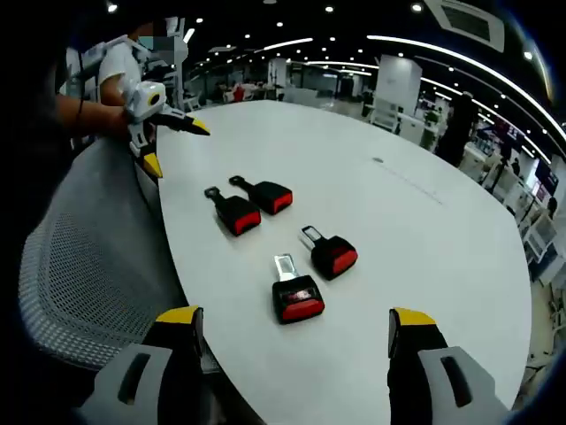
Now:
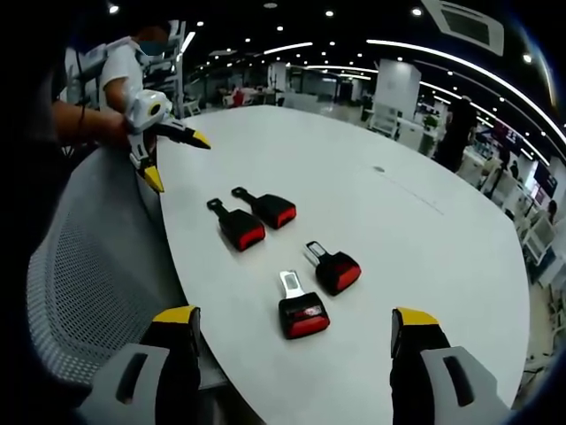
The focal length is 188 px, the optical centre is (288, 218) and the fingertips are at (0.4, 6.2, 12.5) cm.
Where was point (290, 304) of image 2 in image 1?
[284, 286]
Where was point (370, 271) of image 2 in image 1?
[367, 256]
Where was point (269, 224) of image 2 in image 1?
[265, 210]
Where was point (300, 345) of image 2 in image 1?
[294, 330]
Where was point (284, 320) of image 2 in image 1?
[278, 304]
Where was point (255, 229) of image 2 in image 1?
[250, 214]
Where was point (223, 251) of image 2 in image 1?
[219, 237]
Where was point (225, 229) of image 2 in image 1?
[222, 215]
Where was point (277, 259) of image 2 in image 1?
[272, 244]
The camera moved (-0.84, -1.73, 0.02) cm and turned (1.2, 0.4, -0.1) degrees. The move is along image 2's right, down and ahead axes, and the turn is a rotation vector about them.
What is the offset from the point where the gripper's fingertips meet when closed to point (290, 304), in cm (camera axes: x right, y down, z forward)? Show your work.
Same point in image 1: (284, 286)
Lens distortion: too large to triangulate
Depth ≈ 20.0 cm
Right of the camera ≈ 0.2 cm
Down from the camera ≈ 9.7 cm
Offset = (right, down, depth) - fingertips = (0.2, 9.7, 20.0) - (0.4, 6.2, 12.5) = (-0.2, 3.5, 7.5) cm
Between the fingers? no
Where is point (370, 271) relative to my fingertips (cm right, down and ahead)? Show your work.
Same point in image 1: (367, 256)
Lens distortion: too large to triangulate
Depth ≈ 26.8 cm
Right of the camera ≈ 12.9 cm
Down from the camera ≈ 8.2 cm
Offset = (right, down, depth) - fingertips = (12.9, 8.2, 26.8) - (0.4, 6.2, 12.5) = (12.5, 2.0, 14.3) cm
Between the fingers? no
